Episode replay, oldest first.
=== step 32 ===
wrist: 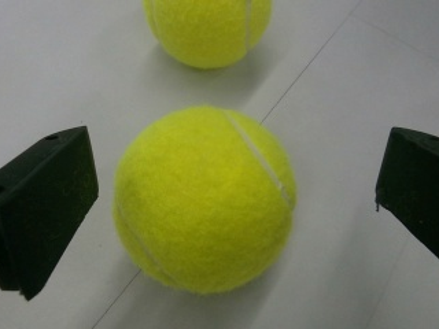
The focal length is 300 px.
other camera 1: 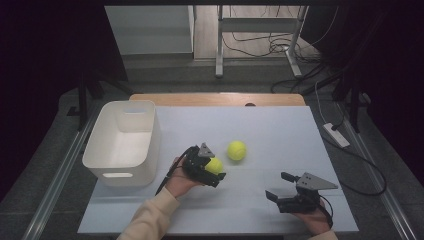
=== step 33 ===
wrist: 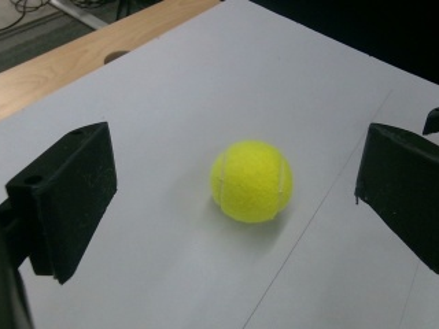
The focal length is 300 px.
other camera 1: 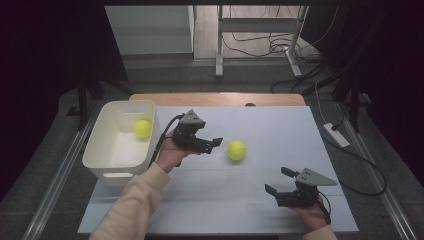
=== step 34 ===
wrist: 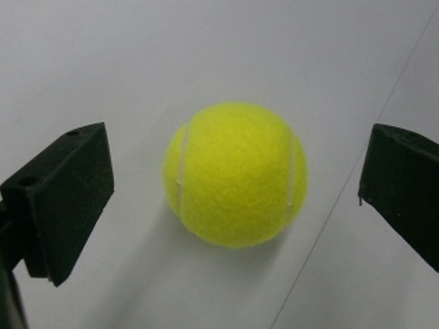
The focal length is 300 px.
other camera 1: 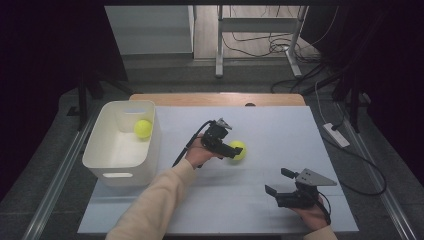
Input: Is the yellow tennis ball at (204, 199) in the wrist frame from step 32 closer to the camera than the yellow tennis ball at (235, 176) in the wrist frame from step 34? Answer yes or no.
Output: yes
